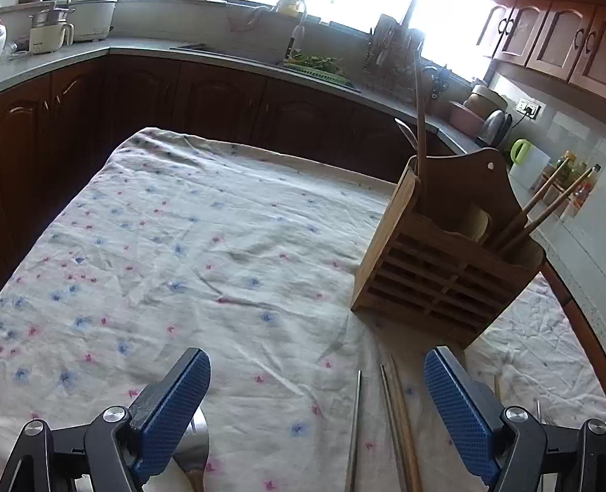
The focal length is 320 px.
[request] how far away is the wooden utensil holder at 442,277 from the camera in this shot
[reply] Roughly 26 cm from the viewpoint.
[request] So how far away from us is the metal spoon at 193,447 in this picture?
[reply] Estimated at 15 cm.
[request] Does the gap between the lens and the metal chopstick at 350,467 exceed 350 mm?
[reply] No
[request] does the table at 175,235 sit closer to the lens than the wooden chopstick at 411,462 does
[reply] No
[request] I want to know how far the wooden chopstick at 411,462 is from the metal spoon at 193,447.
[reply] I'd say 16 cm.
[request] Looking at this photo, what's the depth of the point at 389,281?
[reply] It's roughly 27 cm from the lens.
